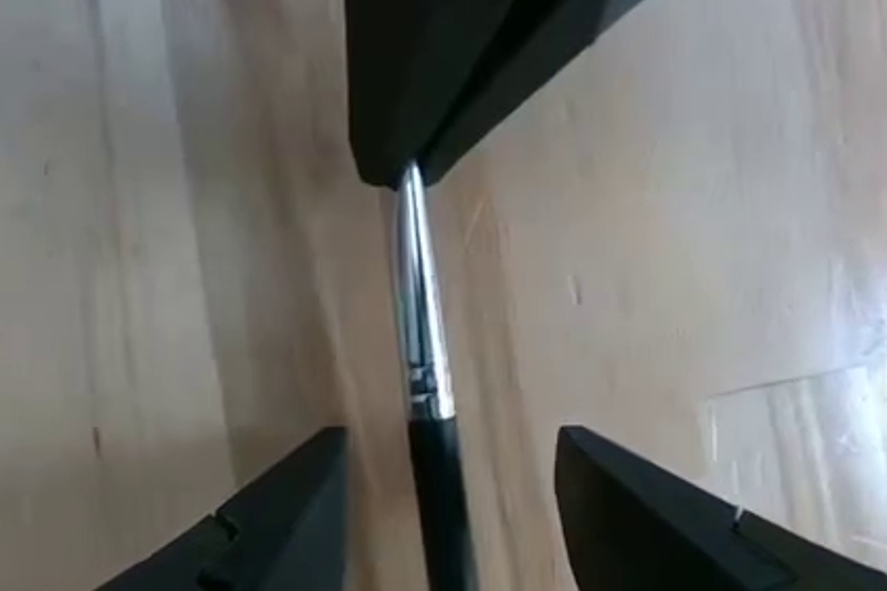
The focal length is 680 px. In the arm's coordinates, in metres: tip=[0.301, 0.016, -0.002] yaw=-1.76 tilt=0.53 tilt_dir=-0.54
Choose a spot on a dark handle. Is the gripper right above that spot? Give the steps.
Dark handle: at (438, 566)
Going straight down, the gripper lands at: (465, 448)
Error right in the image ≈ -0.005 m
Error up in the image ≈ -0.018 m
Image right, in the arm's axes = (cos(yaw), sin(yaw)) = (cos(-1.76), sin(-1.76)) = (-0.188, -0.982)
Image up, in the arm's axes = (-sin(yaw), cos(yaw)) = (0.982, -0.188)
Move = error right × image right + error up × image up = -0.005 × (-0.188, -0.982) + (-0.018) × (0.982, -0.188) = (-0.017, 0.008) m
Goal = tip + move = (0.301, 0.016) + (-0.017, 0.008) = (0.284, 0.024) m
Length of the move = √((-0.017)² + 0.008²) = 0.019 m
Lined up (within 0.02 m)? 0.019 < 0.02, so yes
